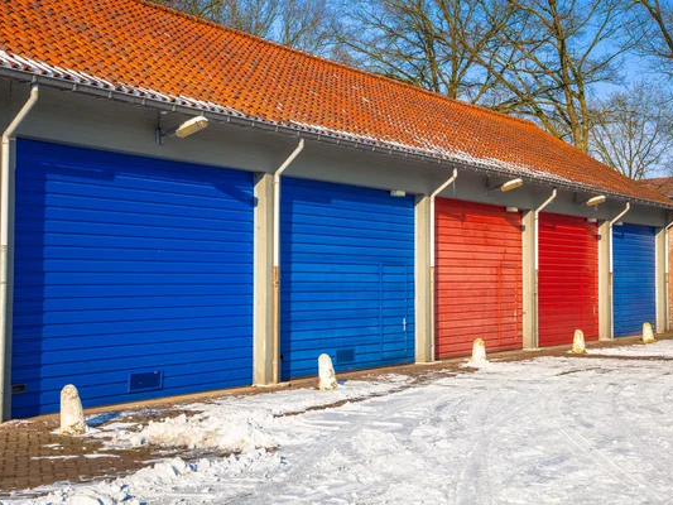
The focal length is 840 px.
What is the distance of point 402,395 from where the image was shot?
1097 centimetres

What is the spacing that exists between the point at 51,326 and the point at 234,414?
2339 mm

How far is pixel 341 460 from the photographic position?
7.00 meters

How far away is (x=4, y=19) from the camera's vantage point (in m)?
10.2

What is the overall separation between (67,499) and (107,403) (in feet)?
15.6

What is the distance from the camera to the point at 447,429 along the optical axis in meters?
8.49

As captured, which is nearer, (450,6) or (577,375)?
(577,375)

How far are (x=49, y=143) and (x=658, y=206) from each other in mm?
18406

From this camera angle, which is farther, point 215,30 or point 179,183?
point 215,30

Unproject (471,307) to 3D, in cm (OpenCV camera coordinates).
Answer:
(273, 111, 1700)

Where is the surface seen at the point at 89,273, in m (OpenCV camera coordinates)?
(-2.93, 0.25, 9.96)

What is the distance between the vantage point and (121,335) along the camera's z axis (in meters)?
10.3

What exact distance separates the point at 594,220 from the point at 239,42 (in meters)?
10.6

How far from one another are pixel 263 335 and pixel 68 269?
3303 mm

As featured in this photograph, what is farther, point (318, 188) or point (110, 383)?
point (318, 188)

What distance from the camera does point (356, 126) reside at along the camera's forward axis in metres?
14.1

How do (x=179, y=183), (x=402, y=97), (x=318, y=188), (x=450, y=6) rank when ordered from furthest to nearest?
(x=450, y=6), (x=402, y=97), (x=318, y=188), (x=179, y=183)

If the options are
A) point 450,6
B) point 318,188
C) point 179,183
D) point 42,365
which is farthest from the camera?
point 450,6

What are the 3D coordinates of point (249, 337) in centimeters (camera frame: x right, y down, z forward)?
(-125, 123, 1211)

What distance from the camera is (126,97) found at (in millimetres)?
9398

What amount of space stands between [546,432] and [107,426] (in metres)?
4.45

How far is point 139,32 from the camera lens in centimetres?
1296

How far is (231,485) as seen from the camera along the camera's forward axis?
20.0 feet
